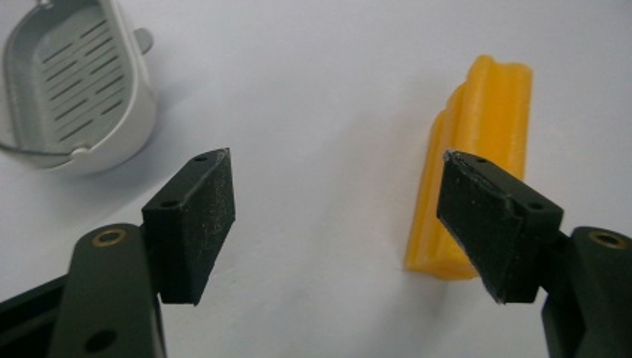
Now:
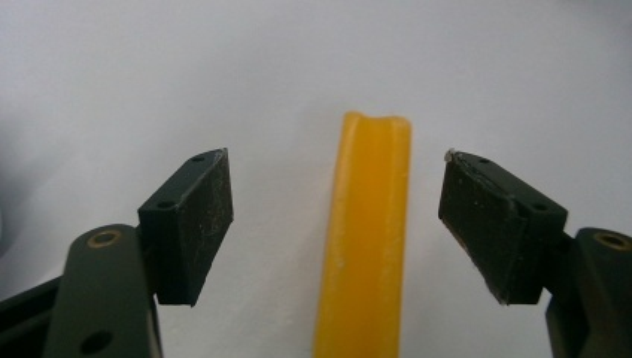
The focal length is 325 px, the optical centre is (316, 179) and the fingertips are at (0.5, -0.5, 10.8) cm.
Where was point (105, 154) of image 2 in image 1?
[235, 85]
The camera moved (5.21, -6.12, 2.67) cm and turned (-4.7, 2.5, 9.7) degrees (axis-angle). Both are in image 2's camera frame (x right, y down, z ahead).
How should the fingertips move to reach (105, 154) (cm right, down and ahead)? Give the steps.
In image 1: (235, 85)
Lens distortion: small
With the camera's turn undone = (235, 85) rotated by (4.7, -2.5, -9.7) degrees = (200, 71)
Parallax in x = 200 - 105 = 95 px
Pixels from centre = 200 - 316 = -116 px
Depth = (focal length * move right - pixels from centre * move ahead) / parallax = (325 * 5.21 - (-116) * 2.67) / 95 = (1693.25 - (-309.72)) / 95 = 2002.97 / 95 = 21.1 cm
Right of the camera: about -13.9 cm
Down from the camera: about -1.6 cm
Offset = (right, down, depth) - fingertips = (-13.9, -1.6, 21.1) - (0.5, -0.5, 10.8) = (-14.4, -1.1, 10.3) cm
Would the fingertips close on that exact spot? no
